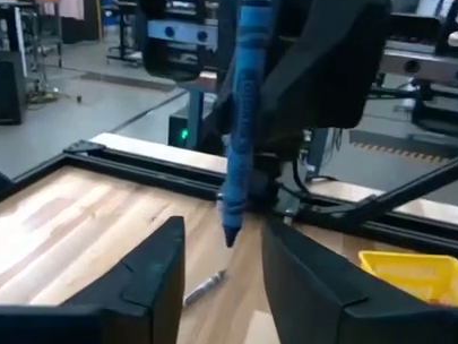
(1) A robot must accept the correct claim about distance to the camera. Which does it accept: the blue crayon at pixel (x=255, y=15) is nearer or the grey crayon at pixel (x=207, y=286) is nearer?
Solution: the blue crayon is nearer
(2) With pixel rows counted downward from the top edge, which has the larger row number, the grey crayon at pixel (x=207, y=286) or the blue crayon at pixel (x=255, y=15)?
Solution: the grey crayon
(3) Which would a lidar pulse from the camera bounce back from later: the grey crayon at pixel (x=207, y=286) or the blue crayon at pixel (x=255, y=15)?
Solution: the grey crayon
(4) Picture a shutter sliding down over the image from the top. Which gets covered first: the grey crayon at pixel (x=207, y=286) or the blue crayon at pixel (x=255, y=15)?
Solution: the blue crayon
